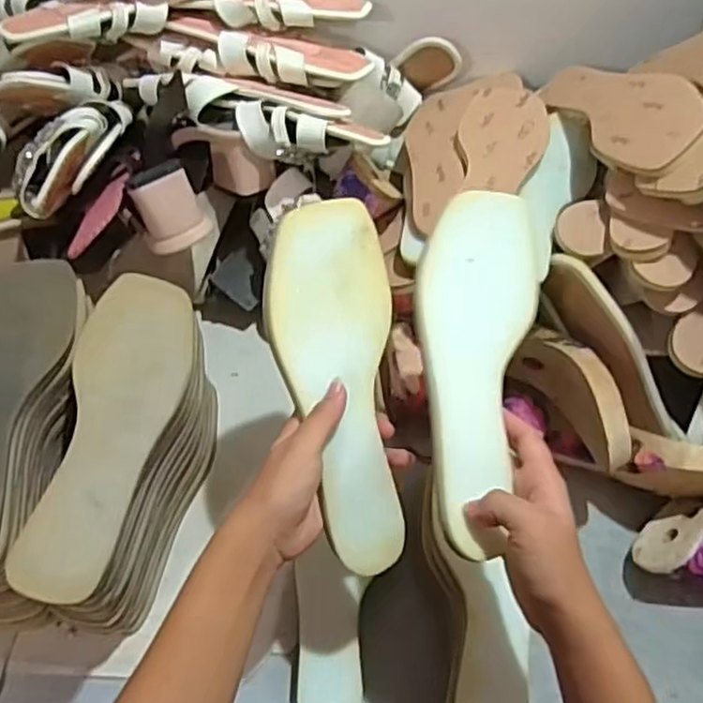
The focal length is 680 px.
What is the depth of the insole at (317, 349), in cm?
44.7
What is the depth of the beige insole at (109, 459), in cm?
47.7
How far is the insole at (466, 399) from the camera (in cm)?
43.3
